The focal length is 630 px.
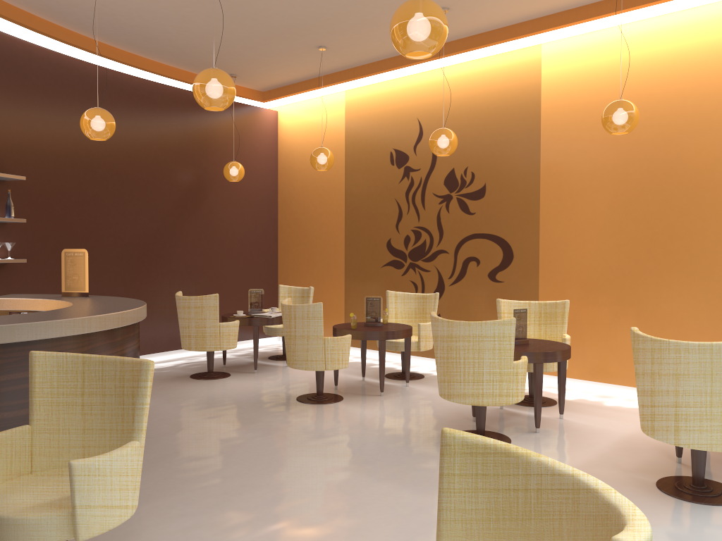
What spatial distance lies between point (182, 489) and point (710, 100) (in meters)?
5.74

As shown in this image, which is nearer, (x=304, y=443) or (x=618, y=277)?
(x=304, y=443)

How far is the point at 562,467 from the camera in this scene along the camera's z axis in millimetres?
1486

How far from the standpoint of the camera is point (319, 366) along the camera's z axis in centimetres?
602

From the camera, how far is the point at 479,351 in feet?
15.1

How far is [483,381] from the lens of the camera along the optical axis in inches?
183

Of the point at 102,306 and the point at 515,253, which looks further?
the point at 515,253

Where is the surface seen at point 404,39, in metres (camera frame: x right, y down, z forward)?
(0.22, -1.15, 3.10)

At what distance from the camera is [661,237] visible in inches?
247

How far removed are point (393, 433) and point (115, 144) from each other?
5.31 meters

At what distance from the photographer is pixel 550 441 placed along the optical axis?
496cm

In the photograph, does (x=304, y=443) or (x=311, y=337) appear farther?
(x=311, y=337)

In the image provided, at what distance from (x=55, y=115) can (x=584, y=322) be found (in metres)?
6.42

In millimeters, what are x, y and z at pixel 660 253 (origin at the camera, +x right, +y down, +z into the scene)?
(3013, -167, 6294)

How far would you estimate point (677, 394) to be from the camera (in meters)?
3.67

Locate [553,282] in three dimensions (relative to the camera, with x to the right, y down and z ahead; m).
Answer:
(2.18, 0.13, 7.07)

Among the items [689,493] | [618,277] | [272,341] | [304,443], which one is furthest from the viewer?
[272,341]

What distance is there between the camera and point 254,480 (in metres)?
4.09

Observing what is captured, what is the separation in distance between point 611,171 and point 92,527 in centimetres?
592

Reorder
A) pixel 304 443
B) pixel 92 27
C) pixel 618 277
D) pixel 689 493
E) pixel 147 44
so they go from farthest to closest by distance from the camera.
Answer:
1. pixel 147 44
2. pixel 92 27
3. pixel 618 277
4. pixel 304 443
5. pixel 689 493

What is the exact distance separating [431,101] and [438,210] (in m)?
1.43

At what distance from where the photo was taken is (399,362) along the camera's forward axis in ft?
27.9

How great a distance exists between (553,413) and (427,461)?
1875 millimetres
